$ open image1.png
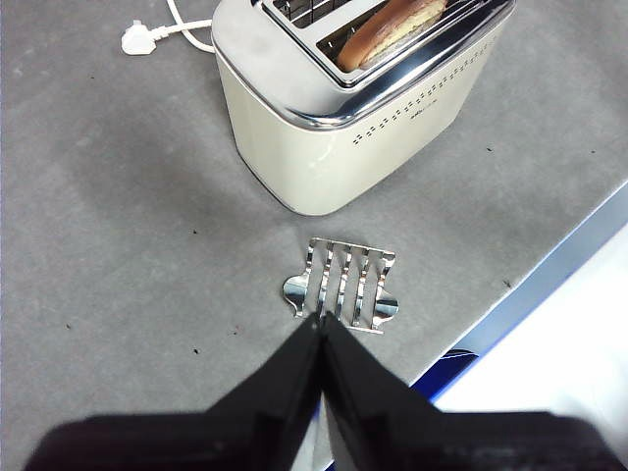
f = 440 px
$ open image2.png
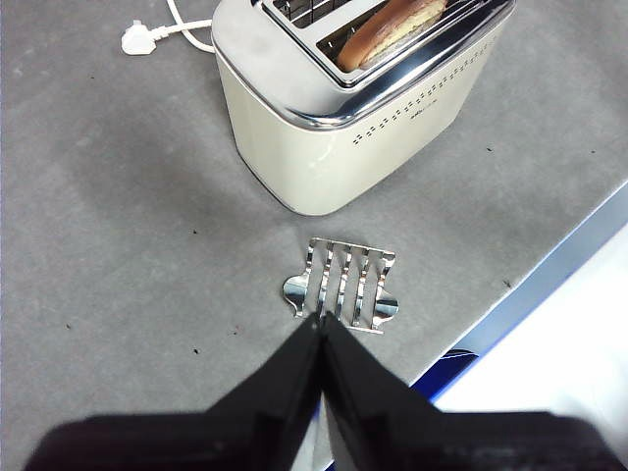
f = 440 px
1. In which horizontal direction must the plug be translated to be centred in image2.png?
right
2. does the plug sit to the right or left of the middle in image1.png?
left
